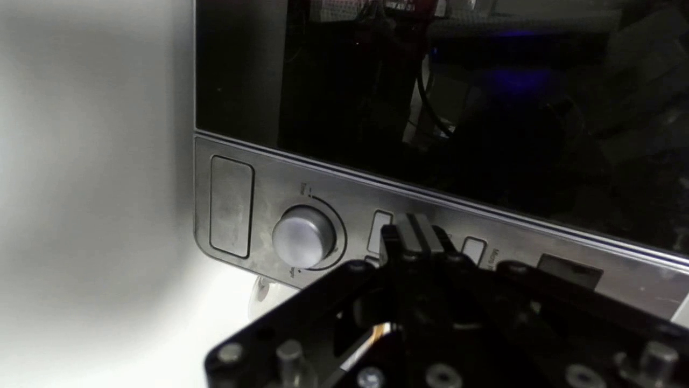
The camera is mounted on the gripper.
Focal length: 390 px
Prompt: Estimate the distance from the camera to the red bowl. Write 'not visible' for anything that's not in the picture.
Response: not visible

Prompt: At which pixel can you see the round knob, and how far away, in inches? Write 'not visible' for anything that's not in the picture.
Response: (303, 237), 8.0 inches

